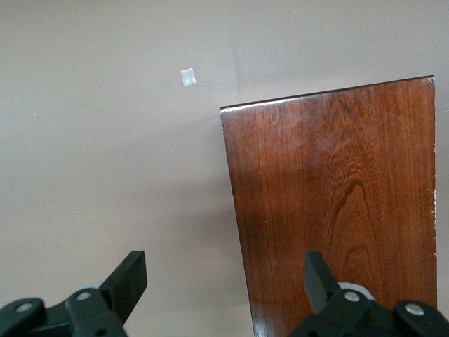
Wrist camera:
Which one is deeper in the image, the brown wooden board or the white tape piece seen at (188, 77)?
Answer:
Of the pair the white tape piece seen at (188, 77) and the brown wooden board, the one farther out is the white tape piece.
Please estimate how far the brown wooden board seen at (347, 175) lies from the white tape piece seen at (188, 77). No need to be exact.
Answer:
The vector from the brown wooden board seen at (347, 175) to the white tape piece seen at (188, 77) has a length of 13 inches.
